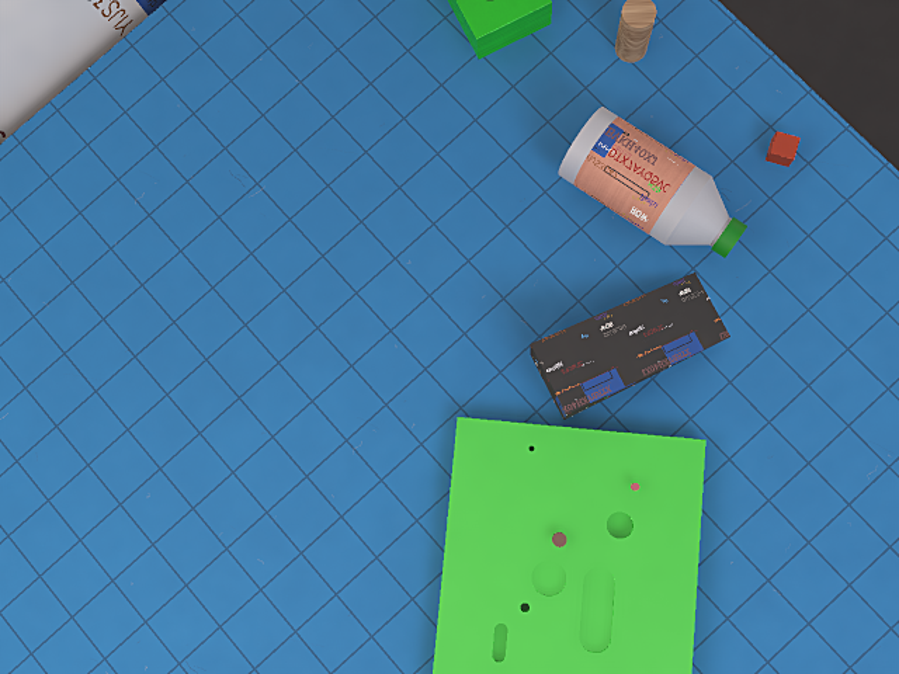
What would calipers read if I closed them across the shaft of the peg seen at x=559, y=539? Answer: roughly 1.1 centimetres
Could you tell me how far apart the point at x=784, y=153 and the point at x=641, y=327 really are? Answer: roughly 18.3 centimetres
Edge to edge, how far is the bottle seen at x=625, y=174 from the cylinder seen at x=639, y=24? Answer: roughly 5.8 centimetres
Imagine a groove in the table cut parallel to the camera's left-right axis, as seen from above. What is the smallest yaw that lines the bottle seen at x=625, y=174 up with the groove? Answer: roughly 36°
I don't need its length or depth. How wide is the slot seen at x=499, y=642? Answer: roughly 1.0 centimetres
